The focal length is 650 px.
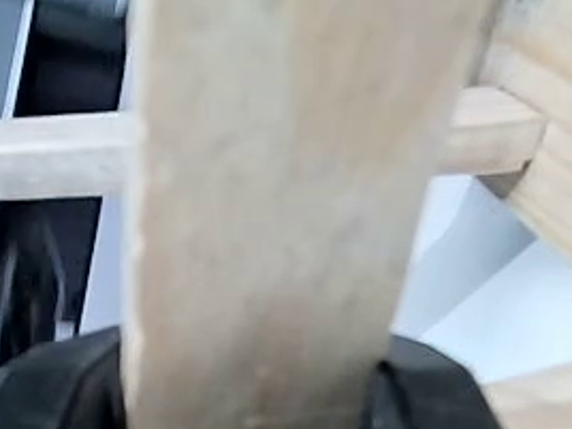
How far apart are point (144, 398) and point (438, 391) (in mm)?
32

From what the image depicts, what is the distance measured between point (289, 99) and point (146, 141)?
15mm

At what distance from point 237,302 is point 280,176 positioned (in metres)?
0.014

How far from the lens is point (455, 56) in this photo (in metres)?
0.070

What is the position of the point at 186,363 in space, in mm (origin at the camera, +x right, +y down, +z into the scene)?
(-11, 16, 68)

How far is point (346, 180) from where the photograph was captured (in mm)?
69

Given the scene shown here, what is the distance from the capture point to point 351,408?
0.075 m

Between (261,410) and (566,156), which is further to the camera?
(566,156)

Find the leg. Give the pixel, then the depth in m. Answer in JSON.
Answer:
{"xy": [269, 141], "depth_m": 0.067}

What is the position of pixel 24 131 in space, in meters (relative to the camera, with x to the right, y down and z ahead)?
(-0.081, -0.026, 0.200)

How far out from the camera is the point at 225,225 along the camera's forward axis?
6.7 centimetres

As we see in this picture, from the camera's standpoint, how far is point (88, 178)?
0.195 meters

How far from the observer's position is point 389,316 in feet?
0.239

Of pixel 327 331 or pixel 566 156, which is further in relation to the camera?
pixel 566 156

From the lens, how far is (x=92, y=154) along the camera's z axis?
193 mm

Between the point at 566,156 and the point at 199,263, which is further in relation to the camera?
the point at 566,156

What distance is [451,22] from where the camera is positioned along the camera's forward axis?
7.0cm

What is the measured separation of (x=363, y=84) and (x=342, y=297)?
0.022m
